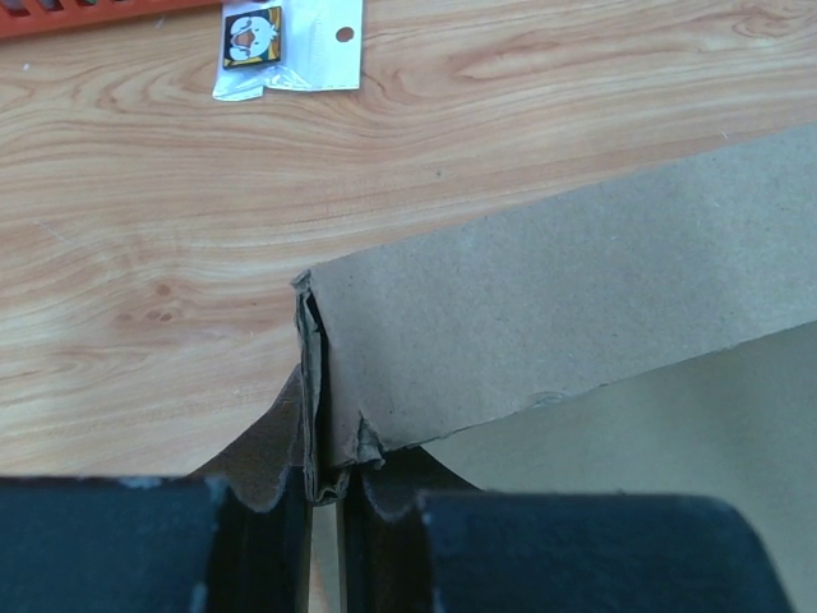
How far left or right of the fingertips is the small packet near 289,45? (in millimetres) 18 millimetres left
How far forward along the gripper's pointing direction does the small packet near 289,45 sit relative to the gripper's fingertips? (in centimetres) about 16.2 centimetres
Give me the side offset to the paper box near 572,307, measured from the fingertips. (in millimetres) 43 millimetres right
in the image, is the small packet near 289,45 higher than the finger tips yes
